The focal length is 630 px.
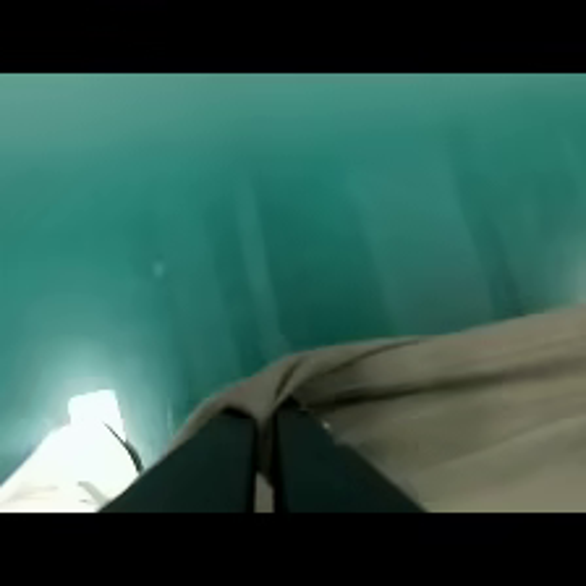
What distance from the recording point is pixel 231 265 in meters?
0.51

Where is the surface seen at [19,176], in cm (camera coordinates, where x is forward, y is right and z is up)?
(51.3, -20.7, 10.4)

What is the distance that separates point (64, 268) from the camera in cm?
49.0

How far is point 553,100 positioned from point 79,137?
41.7 centimetres

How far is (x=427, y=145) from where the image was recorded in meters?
0.57

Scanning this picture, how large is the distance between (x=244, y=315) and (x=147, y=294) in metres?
0.08

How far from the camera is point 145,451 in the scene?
0.46m

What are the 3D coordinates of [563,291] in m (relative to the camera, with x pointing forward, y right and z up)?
(0.524, 0.242, 0.010)

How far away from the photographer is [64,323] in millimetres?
473

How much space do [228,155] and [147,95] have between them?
9.1 cm

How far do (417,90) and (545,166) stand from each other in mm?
133

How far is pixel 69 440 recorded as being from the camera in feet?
1.49

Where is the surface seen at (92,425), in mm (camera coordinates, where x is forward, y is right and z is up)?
(457, -131, -89)

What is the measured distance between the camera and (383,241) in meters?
0.53

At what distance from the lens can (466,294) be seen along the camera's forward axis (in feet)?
1.69

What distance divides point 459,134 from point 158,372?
13.33 inches

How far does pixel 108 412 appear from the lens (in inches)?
18.21

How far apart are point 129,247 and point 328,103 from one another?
0.729 ft
